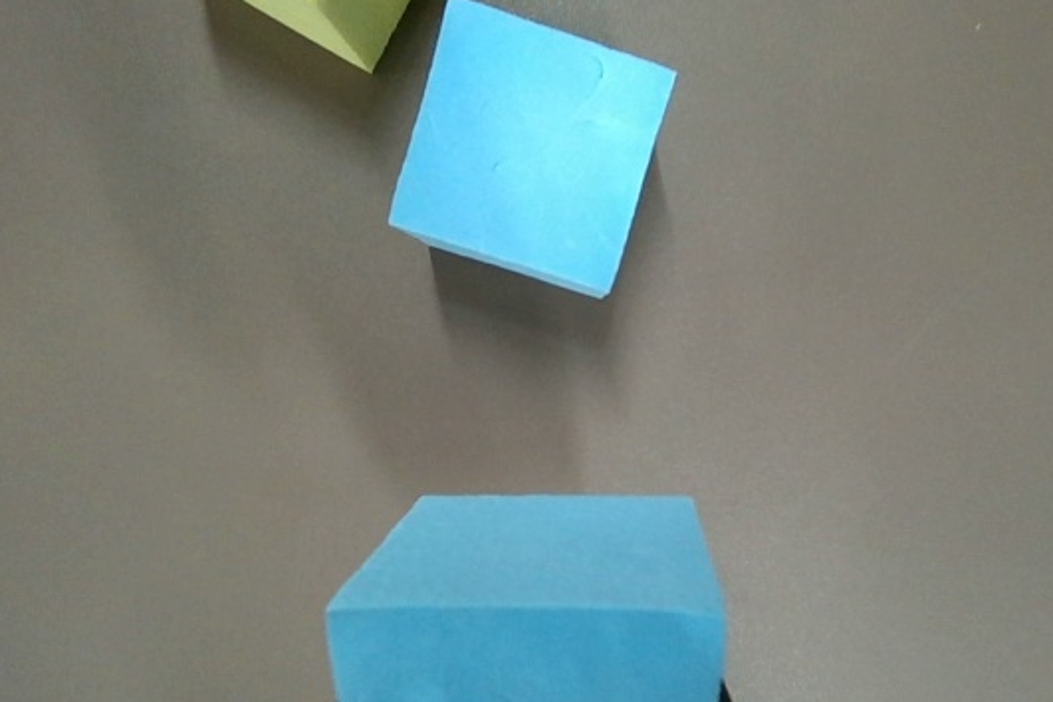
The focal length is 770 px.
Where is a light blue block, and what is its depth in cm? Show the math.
Location: (540, 119)
Edges: (493, 263), (565, 34)
Apparent span = sqrt((565 - 493)^2 + (263 - 34)^2) = 240 px
True span: about 6.0 cm
Distance from the camera = focal length * true span / apparent span = 770 * 6.0 / 240 = 19.2 cm
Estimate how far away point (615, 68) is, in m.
0.195
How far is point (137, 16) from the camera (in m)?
0.245
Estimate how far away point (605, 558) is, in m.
0.134
